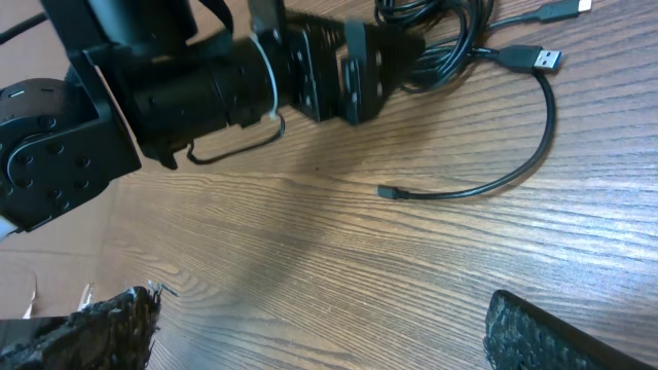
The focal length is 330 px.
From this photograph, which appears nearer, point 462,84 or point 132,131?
point 132,131

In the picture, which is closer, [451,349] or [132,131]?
[132,131]

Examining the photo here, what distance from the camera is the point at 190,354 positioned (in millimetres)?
473

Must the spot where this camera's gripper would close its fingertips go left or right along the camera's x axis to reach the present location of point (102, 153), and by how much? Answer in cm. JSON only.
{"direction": "left", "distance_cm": 12.5}

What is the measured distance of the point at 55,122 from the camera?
17.2 centimetres

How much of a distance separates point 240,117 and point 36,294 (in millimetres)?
872

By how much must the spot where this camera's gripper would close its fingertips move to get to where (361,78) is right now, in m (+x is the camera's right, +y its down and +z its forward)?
(0.023, -0.103, 0.121)

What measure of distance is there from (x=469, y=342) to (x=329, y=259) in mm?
146

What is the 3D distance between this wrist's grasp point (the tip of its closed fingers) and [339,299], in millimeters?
236

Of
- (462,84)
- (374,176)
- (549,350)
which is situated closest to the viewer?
(549,350)

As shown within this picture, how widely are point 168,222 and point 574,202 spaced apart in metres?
0.607

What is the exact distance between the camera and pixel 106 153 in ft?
0.610

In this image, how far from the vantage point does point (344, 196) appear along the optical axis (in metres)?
0.341

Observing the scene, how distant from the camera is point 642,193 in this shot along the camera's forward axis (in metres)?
0.190

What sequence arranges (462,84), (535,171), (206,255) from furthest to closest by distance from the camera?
(206,255)
(462,84)
(535,171)

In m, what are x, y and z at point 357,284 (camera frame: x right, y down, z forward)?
(0.029, 0.093, 0.308)

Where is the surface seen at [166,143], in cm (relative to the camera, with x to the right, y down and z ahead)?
(-10.3, -2.6, 21.4)

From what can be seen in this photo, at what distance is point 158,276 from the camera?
23.44 inches

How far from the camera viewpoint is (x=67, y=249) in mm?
814

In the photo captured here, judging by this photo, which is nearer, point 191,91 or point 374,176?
point 191,91

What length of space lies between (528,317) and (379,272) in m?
0.224

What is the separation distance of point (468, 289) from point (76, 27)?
11.35 inches

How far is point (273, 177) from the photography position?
0.427 meters

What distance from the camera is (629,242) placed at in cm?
19.0

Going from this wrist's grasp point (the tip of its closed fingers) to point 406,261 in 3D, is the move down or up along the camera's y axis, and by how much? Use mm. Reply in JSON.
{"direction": "down", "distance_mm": 31}

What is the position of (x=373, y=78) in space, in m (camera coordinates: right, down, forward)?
(0.032, -0.070, 0.222)

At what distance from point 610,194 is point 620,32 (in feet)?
0.351
